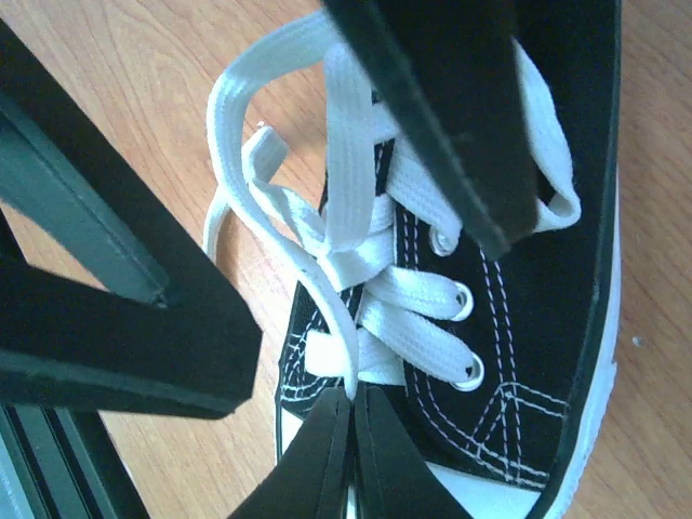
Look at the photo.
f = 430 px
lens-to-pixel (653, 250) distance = 4.7 inches
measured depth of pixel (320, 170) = 6.3 inches
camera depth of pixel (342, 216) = 3.2 inches
